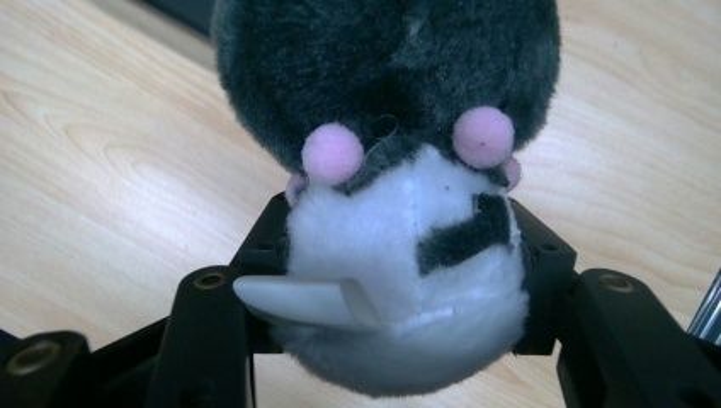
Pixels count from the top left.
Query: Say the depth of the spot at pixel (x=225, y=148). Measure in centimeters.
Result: The depth is 24 cm.
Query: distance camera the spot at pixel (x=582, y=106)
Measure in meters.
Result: Looks like 0.25 m.
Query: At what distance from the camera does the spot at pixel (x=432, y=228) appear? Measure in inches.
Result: Somewhere near 3 in.
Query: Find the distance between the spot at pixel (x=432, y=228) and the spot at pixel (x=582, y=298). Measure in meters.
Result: 0.03 m
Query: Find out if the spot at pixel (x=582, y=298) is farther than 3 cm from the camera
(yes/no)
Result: yes
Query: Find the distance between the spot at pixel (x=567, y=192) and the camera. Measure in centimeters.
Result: Estimated at 25 cm.
